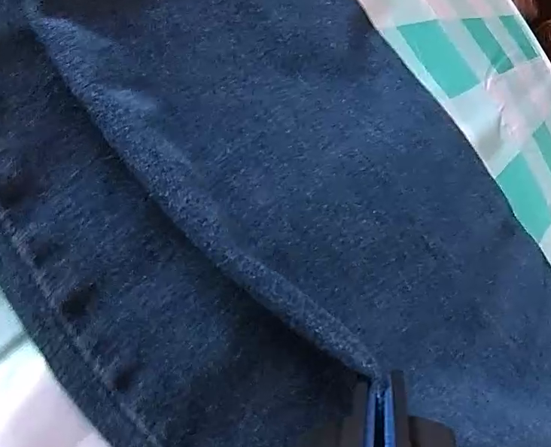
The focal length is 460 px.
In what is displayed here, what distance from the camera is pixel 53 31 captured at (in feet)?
0.374

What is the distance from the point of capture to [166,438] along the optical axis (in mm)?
102

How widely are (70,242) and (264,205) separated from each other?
0.056m

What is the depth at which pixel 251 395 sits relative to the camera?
11.8 cm

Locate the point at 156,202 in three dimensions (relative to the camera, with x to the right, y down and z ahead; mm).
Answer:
(-32, -6, 123)

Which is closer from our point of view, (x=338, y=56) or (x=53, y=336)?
(x=53, y=336)

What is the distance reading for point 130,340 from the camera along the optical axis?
0.106 m

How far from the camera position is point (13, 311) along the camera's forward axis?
98 mm

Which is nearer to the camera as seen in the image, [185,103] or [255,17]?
[185,103]

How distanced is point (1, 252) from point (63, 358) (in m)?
0.029

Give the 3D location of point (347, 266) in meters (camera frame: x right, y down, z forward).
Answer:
(0.022, 0.013, 0.143)

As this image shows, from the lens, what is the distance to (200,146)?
131mm

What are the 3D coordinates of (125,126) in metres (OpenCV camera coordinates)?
(-0.041, -0.027, 0.120)

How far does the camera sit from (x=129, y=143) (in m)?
0.119

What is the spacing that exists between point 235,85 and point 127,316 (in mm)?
81

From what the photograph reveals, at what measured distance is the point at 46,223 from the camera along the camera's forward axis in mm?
105

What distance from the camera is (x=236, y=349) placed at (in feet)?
0.393

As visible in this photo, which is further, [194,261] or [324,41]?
[324,41]

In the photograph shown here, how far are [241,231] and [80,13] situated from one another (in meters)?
0.083

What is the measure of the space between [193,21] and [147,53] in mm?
23

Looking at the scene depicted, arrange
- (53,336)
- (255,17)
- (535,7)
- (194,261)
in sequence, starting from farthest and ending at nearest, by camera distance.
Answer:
(535,7)
(255,17)
(194,261)
(53,336)

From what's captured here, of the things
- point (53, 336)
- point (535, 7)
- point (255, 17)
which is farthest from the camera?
point (535, 7)

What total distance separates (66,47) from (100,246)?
0.188 ft
